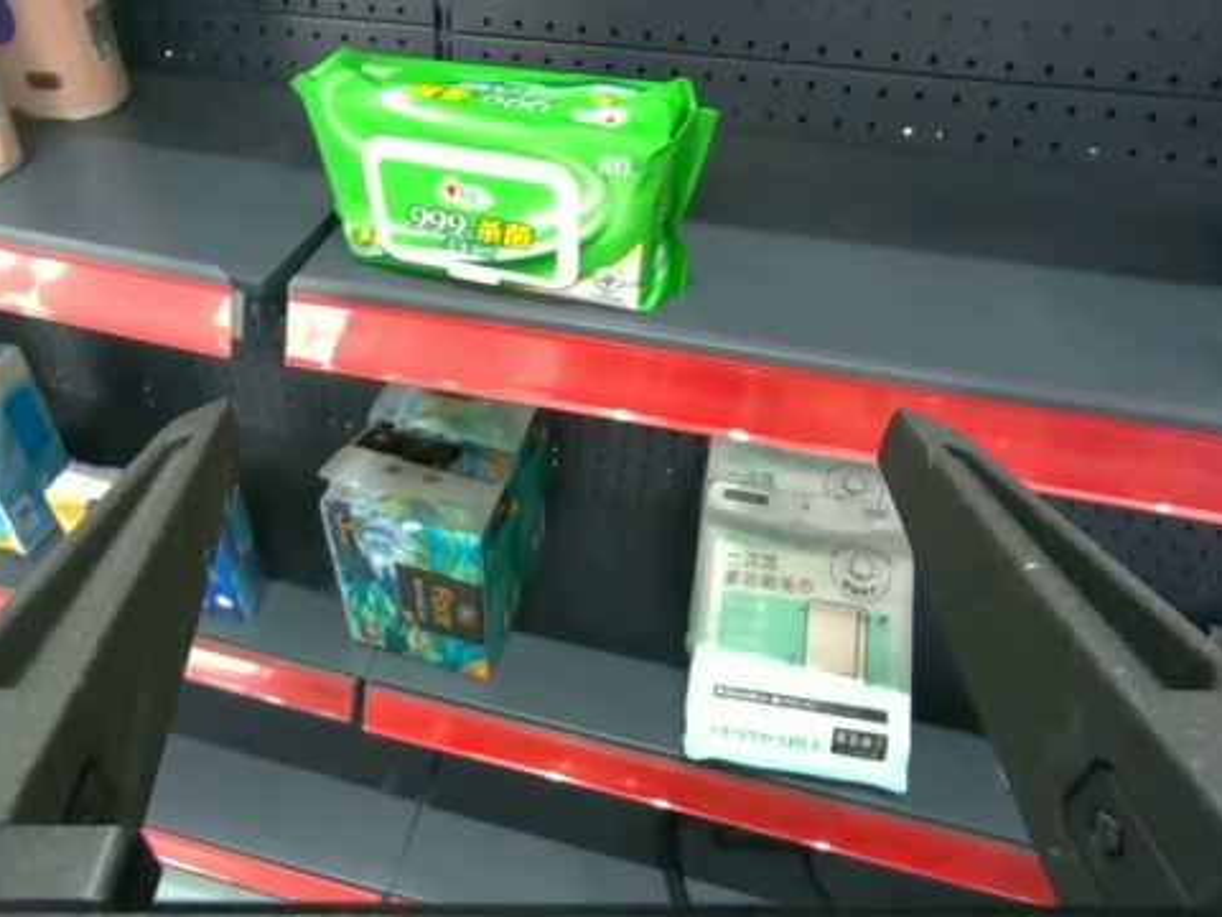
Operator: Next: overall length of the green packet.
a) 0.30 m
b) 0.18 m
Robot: b)
